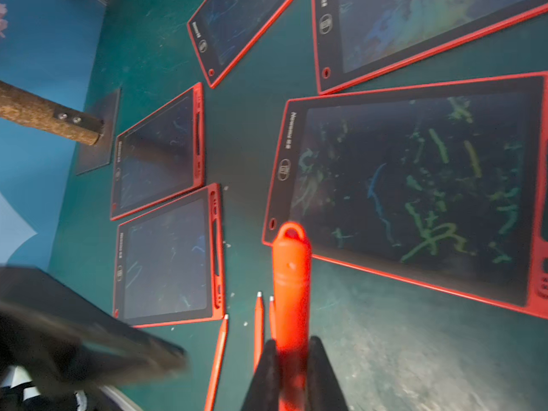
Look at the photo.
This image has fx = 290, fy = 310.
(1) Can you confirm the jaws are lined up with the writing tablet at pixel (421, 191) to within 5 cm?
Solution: no
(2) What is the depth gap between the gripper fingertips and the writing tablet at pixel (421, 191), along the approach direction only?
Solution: 13 cm
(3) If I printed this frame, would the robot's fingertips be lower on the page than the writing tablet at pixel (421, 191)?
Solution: yes
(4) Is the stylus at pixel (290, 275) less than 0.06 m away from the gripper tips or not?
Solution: yes
